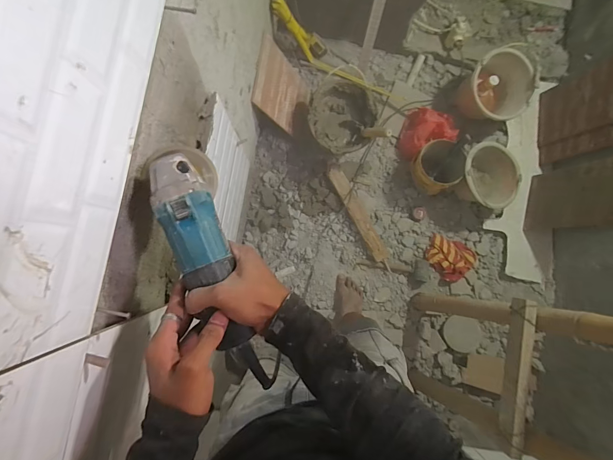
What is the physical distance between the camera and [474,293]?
1332 millimetres

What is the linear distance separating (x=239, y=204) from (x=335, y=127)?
0.491 metres

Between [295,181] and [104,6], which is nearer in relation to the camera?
[104,6]

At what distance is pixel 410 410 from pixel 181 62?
55.0 cm

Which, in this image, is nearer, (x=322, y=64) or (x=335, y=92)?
(x=335, y=92)

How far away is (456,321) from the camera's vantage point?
1374 mm

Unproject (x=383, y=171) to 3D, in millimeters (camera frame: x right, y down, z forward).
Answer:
(325, -247, 1397)

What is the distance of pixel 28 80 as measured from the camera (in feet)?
0.743

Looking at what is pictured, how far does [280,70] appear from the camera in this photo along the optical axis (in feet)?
3.824

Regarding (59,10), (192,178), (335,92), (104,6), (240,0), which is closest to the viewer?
(59,10)

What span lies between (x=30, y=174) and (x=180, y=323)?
212mm

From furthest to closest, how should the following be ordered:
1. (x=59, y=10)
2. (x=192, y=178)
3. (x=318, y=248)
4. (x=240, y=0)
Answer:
(x=318, y=248) → (x=240, y=0) → (x=192, y=178) → (x=59, y=10)

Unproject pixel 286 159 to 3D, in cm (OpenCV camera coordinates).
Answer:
(-8.1, -29.0, 136.0)

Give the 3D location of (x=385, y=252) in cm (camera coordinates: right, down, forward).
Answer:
(31.7, 8.7, 133.0)

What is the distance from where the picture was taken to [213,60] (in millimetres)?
645

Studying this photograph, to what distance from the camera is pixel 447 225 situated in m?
1.343

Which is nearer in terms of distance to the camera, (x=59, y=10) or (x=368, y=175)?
(x=59, y=10)

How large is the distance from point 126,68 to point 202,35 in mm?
299

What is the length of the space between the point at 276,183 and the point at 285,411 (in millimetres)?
980

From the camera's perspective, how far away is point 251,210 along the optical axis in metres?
1.337

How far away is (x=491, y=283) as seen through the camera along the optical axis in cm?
133.2

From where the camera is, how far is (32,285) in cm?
26.5

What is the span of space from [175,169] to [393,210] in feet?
3.659
